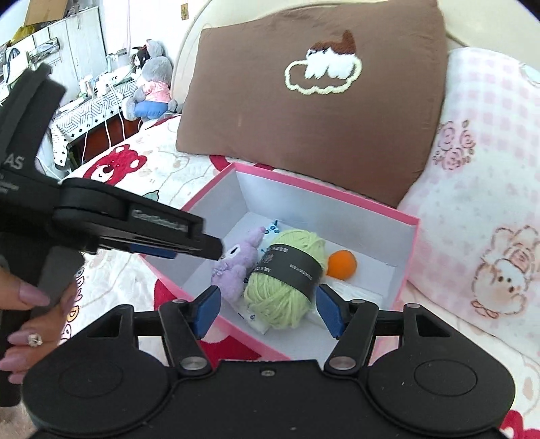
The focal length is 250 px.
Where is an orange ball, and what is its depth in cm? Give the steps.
Pixel: (342, 262)
Edge pixels: (340, 279), (344, 249)
Size in the image = sqrt((344 - 340)^2 + (279 - 249)^2) = 30 px
True size ≈ 3.7 cm
Distance = focal length * true size / size in the image = 250 * 3.7 / 30 = 30.8 cm
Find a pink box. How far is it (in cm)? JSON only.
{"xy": [244, 197], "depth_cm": 39.5}
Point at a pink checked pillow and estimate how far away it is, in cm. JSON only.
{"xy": [475, 199], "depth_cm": 22.5}
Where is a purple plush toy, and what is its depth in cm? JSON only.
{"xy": [239, 259], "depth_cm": 29.0}
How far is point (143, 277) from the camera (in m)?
0.358
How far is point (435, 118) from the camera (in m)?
0.261
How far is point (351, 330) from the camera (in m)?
0.072
